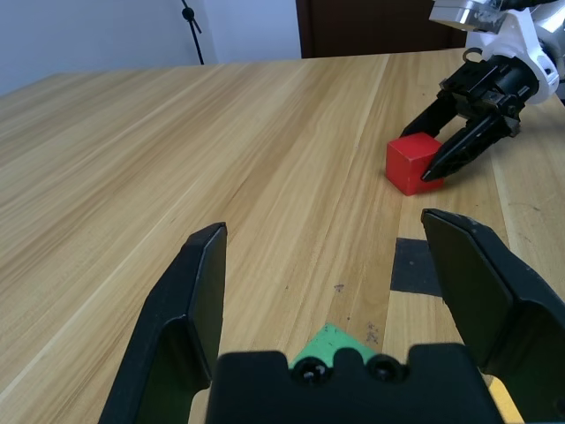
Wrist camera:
In this picture, how far from the camera is the spot at pixel column 96, row 327?
Answer: Approximately 24.8 cm.
Does the spot at pixel column 544, row 81 or the spot at pixel column 336, row 35 sit farther from the camera?
Answer: The spot at pixel column 336, row 35 is more distant.
Hey, which is nearer the camera, the spot at pixel column 367, row 197 or the spot at pixel column 189, row 273?
Answer: The spot at pixel column 189, row 273.
closer to camera: the spot at pixel column 270, row 15 or the spot at pixel column 514, row 180?
Answer: The spot at pixel column 514, row 180, it seems.
Please give distance of the spot at pixel column 336, row 35 from the spot at pixel column 367, row 197.
Answer: Close to 144.8 cm.
Calculate the distance from the spot at pixel column 189, row 273 to the spot at pixel column 270, row 15.
Answer: Around 181.3 cm, point to point.
